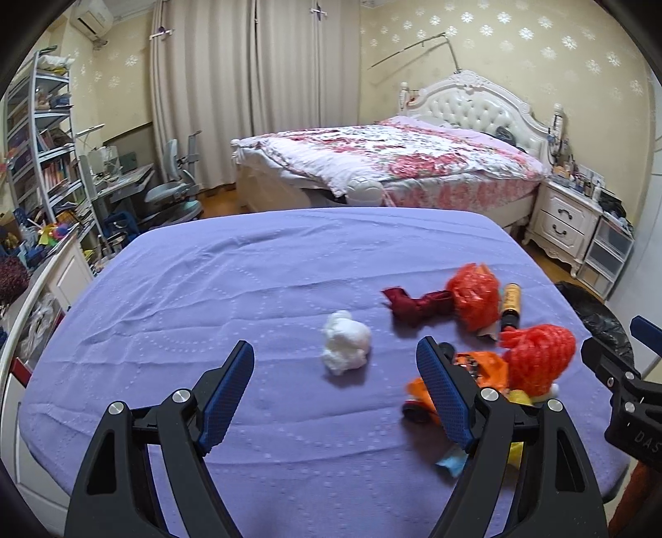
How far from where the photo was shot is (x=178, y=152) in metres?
2.02

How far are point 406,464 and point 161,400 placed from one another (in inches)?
7.95

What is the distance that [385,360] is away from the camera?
0.20 meters

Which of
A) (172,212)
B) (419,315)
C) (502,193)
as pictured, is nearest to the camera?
(419,315)

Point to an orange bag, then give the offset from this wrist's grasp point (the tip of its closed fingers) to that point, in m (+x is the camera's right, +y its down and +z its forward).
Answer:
(484, 368), offset (0.107, 0.030, 0.020)

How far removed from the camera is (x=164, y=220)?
1.84 metres

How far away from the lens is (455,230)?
38.4 centimetres

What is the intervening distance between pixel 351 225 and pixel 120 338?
367mm

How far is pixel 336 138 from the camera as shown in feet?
3.95

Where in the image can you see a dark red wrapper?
[418,303]

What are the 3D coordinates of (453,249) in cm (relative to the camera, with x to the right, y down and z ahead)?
(17.1, -4.2, 33.7)

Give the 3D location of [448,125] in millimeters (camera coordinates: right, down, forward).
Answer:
(1066, -1425, 1886)

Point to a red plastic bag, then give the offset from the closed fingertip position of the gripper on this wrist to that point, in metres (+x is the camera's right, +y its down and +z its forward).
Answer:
(474,295), offset (0.125, -0.019, 0.072)

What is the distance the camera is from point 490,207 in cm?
102.9

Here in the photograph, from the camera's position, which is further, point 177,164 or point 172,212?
point 172,212

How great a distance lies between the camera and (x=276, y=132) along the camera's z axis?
2453 millimetres

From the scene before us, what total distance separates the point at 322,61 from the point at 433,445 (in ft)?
10.97

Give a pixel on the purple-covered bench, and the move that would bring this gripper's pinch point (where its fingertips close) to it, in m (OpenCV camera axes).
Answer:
(207,289), offset (-0.153, -0.021, 0.150)

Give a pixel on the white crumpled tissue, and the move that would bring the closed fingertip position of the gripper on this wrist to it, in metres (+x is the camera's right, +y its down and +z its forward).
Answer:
[346,349], offset (0.009, 0.019, 0.056)

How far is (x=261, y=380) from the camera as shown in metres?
0.19

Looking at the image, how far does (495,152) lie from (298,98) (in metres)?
2.19

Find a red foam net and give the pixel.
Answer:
[538, 358]

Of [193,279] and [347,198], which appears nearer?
[193,279]
